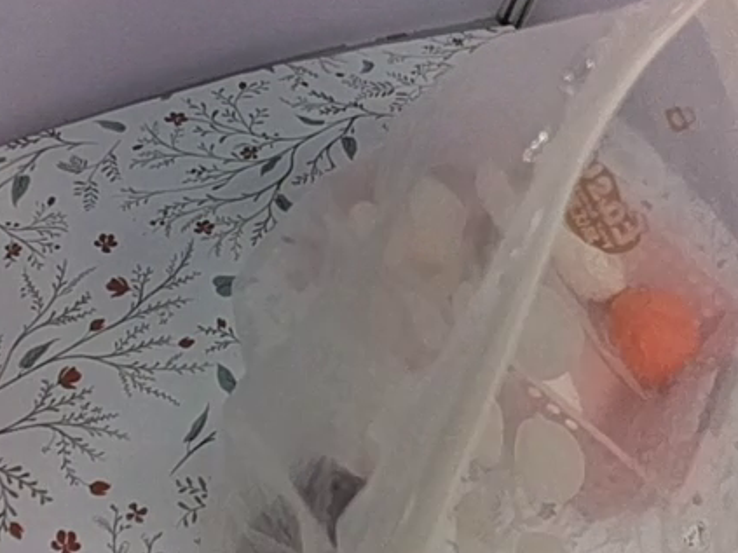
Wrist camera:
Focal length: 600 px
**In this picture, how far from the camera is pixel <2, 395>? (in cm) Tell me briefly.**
Close to 31.6 cm.

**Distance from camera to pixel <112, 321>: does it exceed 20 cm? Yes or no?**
yes

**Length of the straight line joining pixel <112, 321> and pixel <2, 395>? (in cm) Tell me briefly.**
8.8 cm or so.

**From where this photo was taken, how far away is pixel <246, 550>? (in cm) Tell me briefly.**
Maybe 30.3 cm.

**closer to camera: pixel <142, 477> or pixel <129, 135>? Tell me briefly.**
The closer one is pixel <142, 477>.

